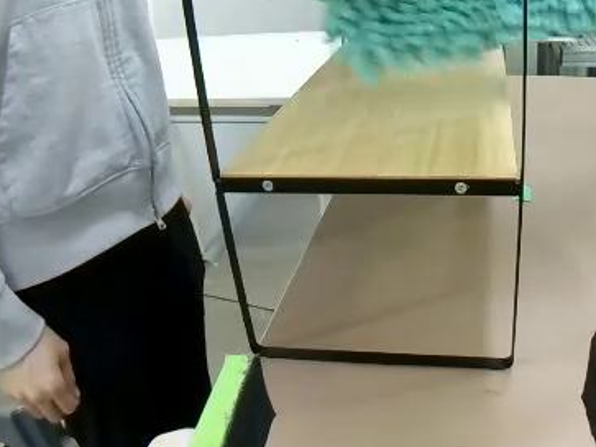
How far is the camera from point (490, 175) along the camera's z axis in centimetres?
35.1

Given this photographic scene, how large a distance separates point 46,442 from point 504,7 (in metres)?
1.012

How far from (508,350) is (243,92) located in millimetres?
807

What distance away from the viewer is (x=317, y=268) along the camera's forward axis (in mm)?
578

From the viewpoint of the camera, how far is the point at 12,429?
0.957 meters

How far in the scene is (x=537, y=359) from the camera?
0.421 m

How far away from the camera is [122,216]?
640mm

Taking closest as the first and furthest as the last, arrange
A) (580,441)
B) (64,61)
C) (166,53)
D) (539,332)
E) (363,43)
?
(580,441) < (363,43) < (539,332) < (64,61) < (166,53)

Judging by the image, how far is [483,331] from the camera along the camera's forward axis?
1.514 feet

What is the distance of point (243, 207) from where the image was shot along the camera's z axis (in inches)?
98.10

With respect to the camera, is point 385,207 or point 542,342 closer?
point 542,342

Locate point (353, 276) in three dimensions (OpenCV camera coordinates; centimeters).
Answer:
(5.2, 5.1, 55.7)

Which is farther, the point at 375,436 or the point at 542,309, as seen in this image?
the point at 542,309

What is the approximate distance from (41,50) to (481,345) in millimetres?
479

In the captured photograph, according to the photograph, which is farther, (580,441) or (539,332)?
(539,332)

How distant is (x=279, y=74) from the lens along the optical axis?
1204 millimetres

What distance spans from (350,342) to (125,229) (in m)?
0.299

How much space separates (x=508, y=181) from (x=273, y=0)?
9.525ft

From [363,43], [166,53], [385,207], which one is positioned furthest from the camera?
[166,53]

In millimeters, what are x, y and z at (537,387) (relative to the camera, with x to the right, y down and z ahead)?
(172, 122, 397)

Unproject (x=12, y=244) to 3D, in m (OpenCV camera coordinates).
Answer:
(-0.293, 0.023, 0.560)

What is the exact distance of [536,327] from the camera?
45.1 cm

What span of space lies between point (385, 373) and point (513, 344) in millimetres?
100
